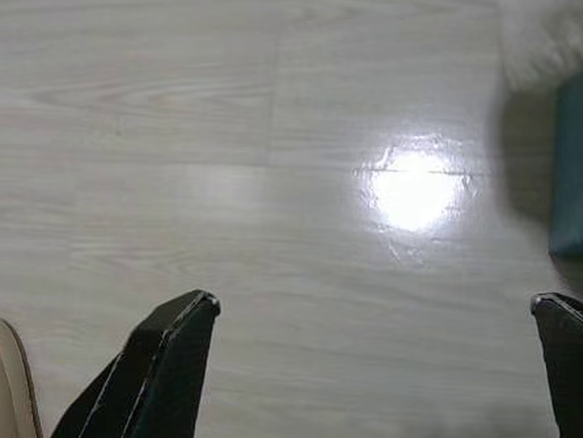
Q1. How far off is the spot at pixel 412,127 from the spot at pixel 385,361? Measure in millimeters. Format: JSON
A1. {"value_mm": 243}

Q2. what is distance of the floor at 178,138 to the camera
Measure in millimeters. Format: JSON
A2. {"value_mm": 631}

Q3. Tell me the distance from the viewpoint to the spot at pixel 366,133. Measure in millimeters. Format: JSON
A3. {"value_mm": 573}

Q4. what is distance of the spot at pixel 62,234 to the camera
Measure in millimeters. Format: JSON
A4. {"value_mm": 646}

